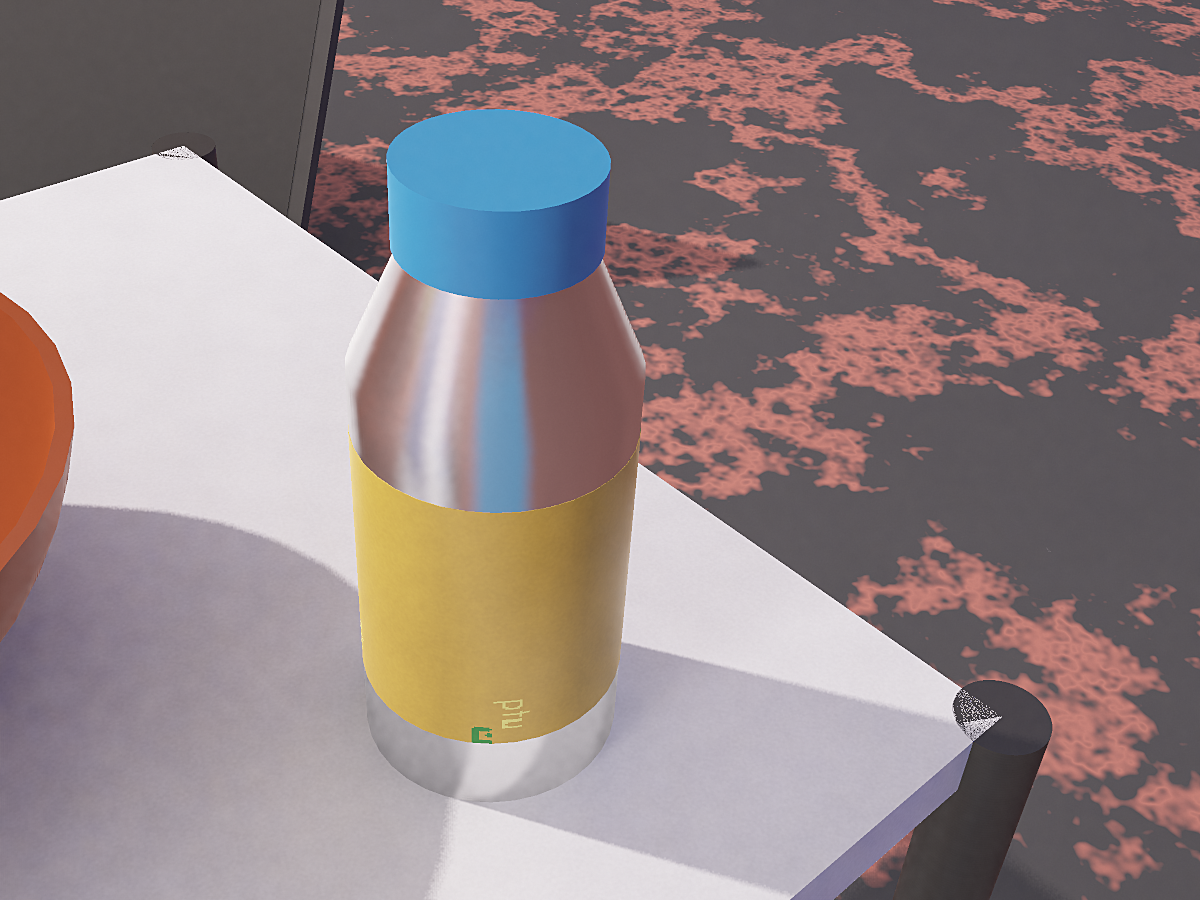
Estimate the real-world distance between the surface at (x=893, y=259) and the surface at (x=73, y=451).
Answer:
Around 65.1 centimetres.
How far from the camera would you say the surface at (x=73, y=451) is?
Answer:
Around 30.7 centimetres.
Range to the bottle at pixel (x=493, y=458)?
Answer:
Around 19.5 centimetres.
Need depth of the surface at (x=1004, y=42) from the camera.
Answer:
Around 116.7 centimetres.
So which is further, the surface at (x=597, y=503) or the surface at (x=813, y=630)?
Answer:
The surface at (x=813, y=630).
So how far away from us is the surface at (x=47, y=568) in this picture?
Answer:
Around 27.8 centimetres.
At what distance from the camera does the surface at (x=893, y=259) appear?
Answer:
Around 87.6 centimetres.
For the log: distance between the bottle at pixel (x=493, y=458) and the surface at (x=82, y=94)?
Answer:
Around 68.5 centimetres.
